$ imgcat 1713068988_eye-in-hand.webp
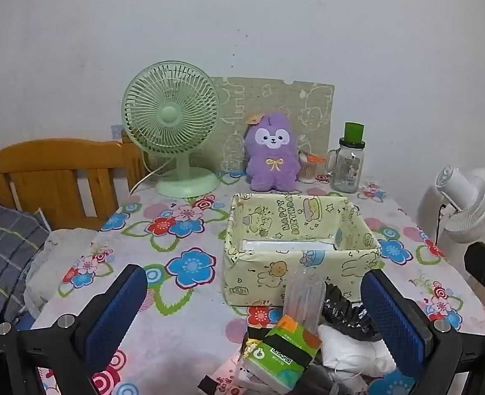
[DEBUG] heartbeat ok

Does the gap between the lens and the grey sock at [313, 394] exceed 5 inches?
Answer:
yes
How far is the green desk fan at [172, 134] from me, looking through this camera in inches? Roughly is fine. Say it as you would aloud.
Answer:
twenty inches
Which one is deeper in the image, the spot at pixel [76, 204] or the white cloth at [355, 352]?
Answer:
the spot at pixel [76, 204]
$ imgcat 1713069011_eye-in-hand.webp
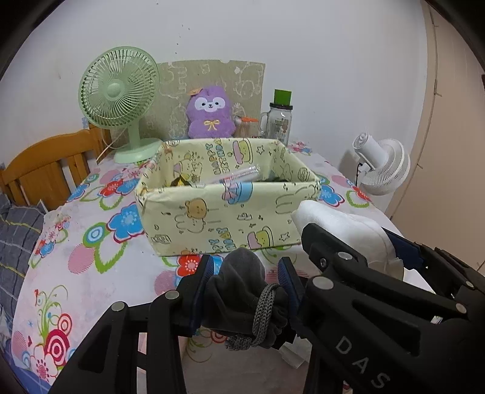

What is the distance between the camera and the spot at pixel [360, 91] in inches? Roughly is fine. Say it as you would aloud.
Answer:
twenty-three inches
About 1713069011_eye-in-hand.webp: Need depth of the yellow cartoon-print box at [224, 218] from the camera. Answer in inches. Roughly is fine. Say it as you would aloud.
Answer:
seven inches
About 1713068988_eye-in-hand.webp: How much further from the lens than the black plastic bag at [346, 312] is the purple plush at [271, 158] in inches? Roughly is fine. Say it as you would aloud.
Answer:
fifteen inches
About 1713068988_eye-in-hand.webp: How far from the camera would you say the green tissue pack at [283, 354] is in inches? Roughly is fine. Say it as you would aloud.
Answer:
eight inches
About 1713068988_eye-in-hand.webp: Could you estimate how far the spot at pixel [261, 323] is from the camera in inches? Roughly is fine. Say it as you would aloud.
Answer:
twelve inches
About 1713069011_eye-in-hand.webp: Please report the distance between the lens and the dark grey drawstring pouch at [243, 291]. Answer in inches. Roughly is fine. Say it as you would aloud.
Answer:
three inches
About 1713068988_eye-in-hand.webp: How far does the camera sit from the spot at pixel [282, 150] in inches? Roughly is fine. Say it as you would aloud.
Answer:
twenty-six inches
